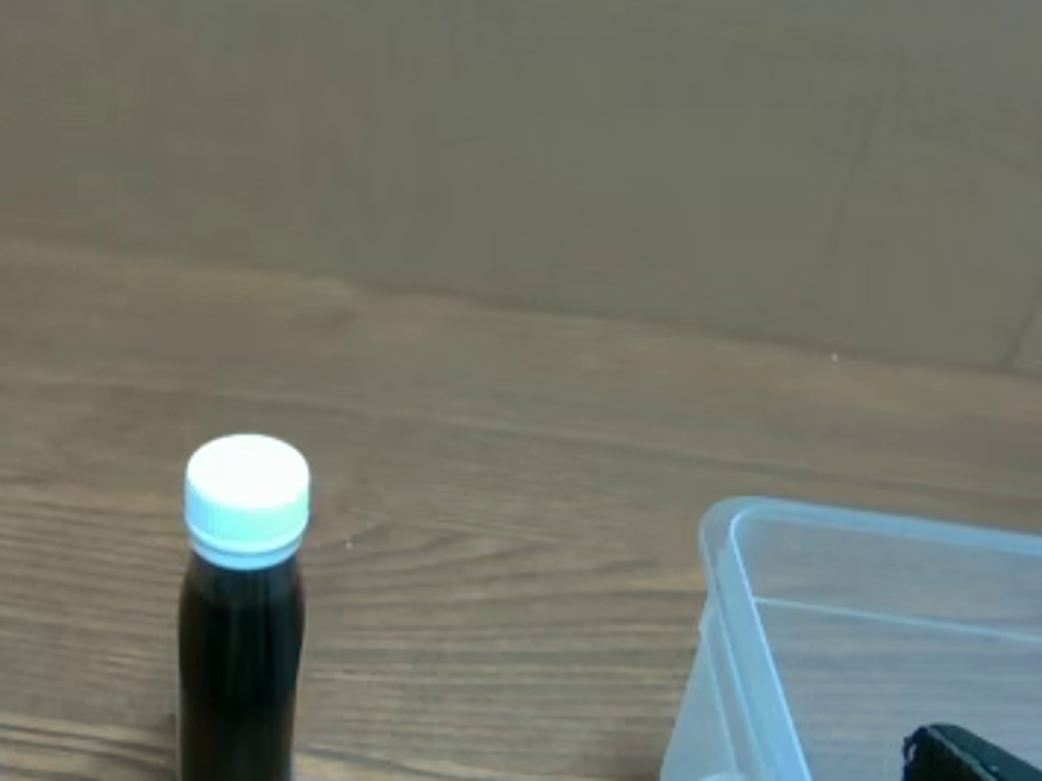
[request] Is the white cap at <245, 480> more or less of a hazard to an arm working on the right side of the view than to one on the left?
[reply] less
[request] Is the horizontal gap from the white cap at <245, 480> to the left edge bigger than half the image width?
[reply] no
